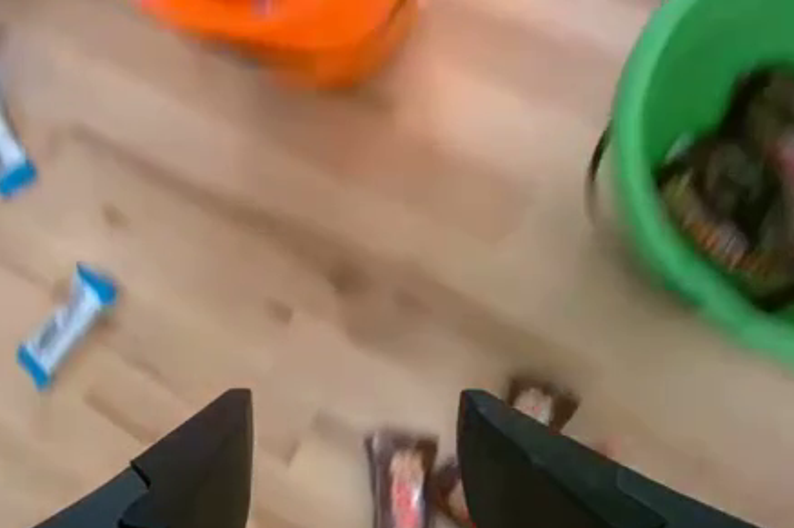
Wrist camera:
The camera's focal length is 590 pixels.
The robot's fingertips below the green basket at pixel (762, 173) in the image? yes
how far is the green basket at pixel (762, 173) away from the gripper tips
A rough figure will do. 274 millimetres
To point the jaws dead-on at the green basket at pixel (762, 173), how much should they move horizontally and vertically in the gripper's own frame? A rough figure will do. right 200 millimetres / up 25 millimetres
